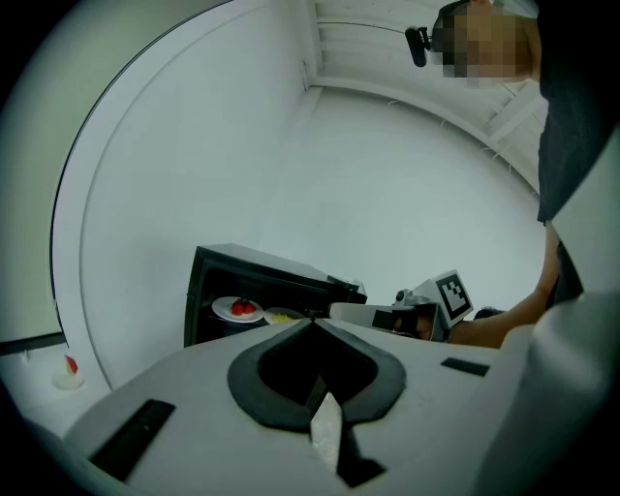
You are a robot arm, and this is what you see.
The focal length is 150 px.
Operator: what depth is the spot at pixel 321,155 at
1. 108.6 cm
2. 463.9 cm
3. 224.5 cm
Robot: 1
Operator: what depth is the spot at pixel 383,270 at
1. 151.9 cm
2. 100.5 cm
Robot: 2
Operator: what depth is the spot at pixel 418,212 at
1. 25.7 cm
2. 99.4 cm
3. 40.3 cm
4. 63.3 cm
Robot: 2
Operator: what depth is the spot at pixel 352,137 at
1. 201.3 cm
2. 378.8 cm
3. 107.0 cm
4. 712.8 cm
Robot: 3
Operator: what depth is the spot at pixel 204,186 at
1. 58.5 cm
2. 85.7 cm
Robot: 1
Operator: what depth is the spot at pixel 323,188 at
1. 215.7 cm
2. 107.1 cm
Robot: 2
